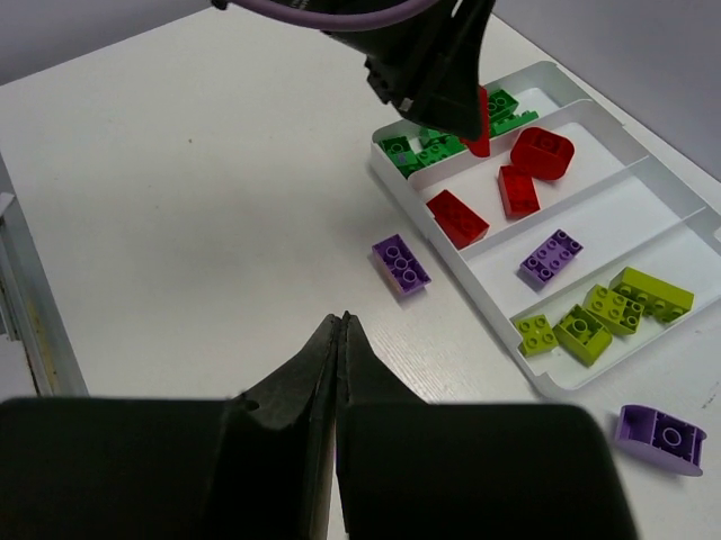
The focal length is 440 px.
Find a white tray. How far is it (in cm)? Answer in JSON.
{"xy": [634, 216], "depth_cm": 48.6}
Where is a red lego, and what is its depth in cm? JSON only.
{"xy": [459, 222], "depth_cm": 45.9}
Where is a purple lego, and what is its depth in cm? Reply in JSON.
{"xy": [651, 435], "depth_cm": 34.3}
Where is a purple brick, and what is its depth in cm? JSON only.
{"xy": [546, 261], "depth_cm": 44.1}
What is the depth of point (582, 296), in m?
0.444
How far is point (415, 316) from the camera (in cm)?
44.0
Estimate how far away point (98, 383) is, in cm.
41.4
